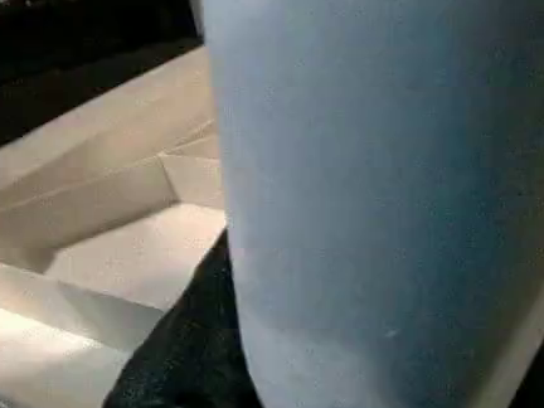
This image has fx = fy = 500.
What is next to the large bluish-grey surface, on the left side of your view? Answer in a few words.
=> A pale, open box-like structure with compartments
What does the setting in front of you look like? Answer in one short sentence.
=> It is a dimly lit close-up scene with pale, box-like compartments against a dark background.
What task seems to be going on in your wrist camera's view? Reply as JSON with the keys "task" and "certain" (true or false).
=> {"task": "unclear; a large bluish-grey object is held or sitting close to the camera near a pale compartmented box", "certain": false}
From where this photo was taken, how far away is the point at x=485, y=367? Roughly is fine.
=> 2 inches
